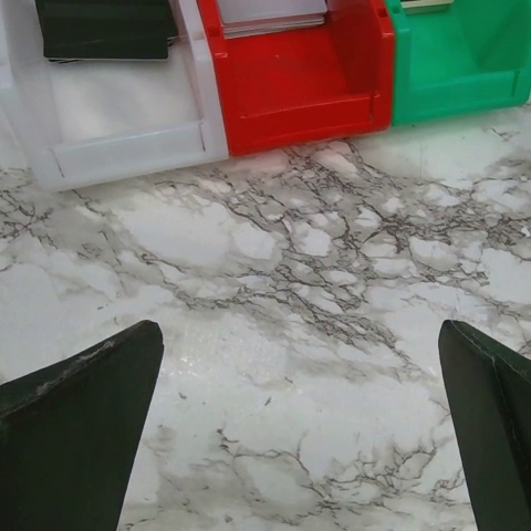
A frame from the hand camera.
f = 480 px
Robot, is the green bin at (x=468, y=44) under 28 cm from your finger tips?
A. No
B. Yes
A
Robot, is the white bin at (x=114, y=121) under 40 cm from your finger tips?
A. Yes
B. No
A
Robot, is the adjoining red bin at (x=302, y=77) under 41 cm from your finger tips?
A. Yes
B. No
A
